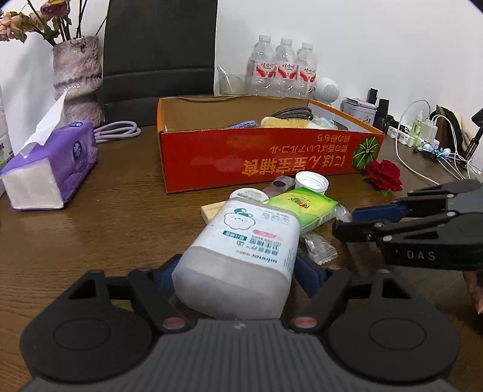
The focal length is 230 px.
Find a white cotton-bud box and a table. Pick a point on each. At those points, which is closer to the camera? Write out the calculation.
White cotton-bud box: pixel (241, 241), depth ~ 12.6 cm
Table: pixel (106, 226), depth ~ 19.0 cm
Comparison: 12.6 < 19.0
Closer to the camera: white cotton-bud box
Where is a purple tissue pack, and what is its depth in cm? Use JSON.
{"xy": [51, 169], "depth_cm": 17.3}
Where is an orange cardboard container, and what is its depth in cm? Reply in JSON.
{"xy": [272, 157], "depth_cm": 25.0}
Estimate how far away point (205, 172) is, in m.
0.236
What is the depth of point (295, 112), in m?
0.331
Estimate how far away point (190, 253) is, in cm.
11.8
